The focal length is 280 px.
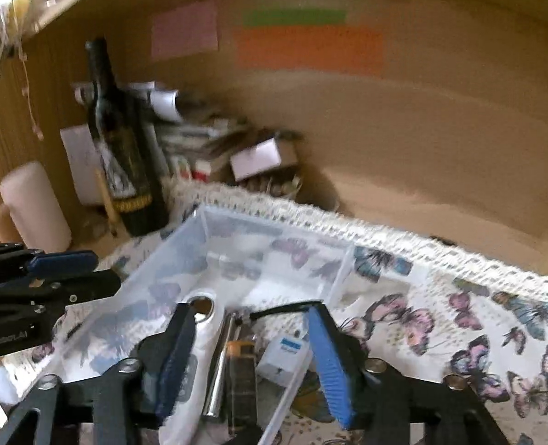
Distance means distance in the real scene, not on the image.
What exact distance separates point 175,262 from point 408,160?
1.037ft

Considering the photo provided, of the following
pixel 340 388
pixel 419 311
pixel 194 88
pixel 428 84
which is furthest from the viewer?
pixel 194 88

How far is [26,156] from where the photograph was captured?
31.0cm

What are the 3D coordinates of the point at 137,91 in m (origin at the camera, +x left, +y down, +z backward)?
(0.174, -0.176, -0.315)

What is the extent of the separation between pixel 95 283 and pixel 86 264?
0.042 meters

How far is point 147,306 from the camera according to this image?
27.3cm

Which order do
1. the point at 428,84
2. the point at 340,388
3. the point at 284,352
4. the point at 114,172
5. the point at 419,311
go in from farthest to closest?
the point at 114,172 > the point at 428,84 > the point at 419,311 > the point at 284,352 > the point at 340,388

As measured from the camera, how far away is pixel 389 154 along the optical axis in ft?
1.173

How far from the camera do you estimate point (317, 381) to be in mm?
208

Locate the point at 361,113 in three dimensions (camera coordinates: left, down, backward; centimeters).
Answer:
(-11.7, -14.4, -34.6)

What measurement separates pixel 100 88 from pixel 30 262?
246mm

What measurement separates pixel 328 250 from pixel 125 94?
1.009 ft

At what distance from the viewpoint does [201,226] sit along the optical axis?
0.957 feet

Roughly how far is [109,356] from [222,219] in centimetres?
18.0

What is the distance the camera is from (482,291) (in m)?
0.268

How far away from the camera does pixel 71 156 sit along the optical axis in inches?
14.99

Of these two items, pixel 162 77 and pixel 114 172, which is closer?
pixel 114 172

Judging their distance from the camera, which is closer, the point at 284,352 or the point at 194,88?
the point at 284,352

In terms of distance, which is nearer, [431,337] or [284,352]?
[284,352]

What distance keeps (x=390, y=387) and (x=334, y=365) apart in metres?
0.020

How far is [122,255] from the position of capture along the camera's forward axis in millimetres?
342

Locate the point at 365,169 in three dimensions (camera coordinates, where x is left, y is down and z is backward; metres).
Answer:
(-0.130, -0.076, -0.386)

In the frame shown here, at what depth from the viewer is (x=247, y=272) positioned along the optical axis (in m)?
0.313
